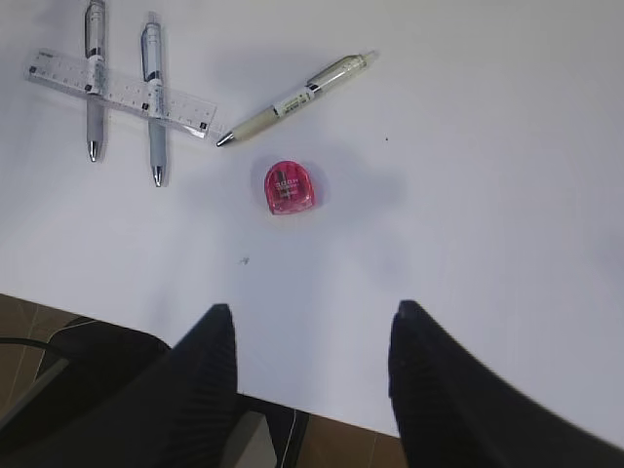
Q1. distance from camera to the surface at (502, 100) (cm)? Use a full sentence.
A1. The camera is separated from the surface at (502, 100) by 38.6 centimetres.

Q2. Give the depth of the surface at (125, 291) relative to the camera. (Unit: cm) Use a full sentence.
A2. The range from the camera to the surface at (125, 291) is 37.7 centimetres.

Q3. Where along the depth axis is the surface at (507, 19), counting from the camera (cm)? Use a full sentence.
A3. The range from the camera to the surface at (507, 19) is 39.5 centimetres.

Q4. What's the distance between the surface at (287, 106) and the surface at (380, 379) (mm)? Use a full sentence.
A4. The estimated distance from the surface at (380, 379) to the surface at (287, 106) is 224 millimetres.

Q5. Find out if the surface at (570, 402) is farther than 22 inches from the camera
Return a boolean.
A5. False

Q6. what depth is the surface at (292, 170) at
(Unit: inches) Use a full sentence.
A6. The z-distance from the camera to the surface at (292, 170) is 14.5 inches.

